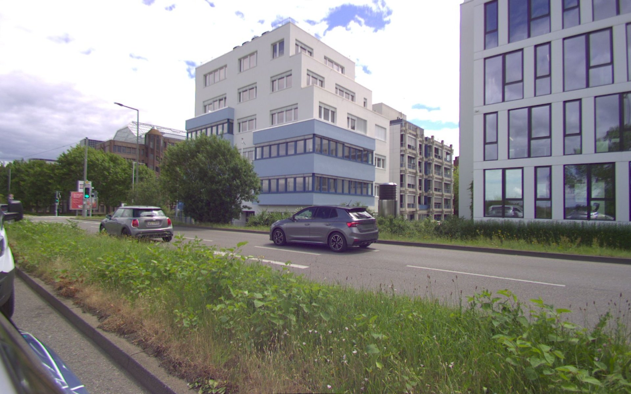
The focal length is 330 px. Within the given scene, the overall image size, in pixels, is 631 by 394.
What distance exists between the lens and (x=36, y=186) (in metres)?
68.8

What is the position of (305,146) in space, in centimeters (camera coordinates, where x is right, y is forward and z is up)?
(-45, 3178, 462)

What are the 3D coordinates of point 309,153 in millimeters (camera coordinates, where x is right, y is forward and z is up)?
(-93, 31085, 3874)

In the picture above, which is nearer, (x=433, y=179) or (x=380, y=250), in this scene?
(x=380, y=250)

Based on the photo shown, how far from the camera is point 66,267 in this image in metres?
5.90

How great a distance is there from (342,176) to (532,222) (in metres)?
18.4

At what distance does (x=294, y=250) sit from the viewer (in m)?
10.6

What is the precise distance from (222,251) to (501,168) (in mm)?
17920

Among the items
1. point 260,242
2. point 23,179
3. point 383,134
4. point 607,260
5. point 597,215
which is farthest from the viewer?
point 23,179

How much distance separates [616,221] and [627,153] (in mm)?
3358

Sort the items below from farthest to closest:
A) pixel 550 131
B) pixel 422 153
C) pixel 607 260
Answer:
pixel 422 153, pixel 550 131, pixel 607 260

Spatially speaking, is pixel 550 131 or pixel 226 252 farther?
pixel 550 131

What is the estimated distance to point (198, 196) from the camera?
67.5 feet

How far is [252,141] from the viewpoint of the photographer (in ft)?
125

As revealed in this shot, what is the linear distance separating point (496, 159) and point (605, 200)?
5.62 meters

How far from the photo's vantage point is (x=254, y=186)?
70.4 ft

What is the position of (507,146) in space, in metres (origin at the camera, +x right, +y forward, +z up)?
(11.99, 20.01, 2.91)

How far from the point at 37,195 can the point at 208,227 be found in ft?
233

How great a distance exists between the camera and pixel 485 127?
2112 cm

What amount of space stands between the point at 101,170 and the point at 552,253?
7511cm

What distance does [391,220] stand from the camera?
383 inches

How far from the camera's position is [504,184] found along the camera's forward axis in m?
20.2

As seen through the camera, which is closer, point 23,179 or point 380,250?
point 380,250
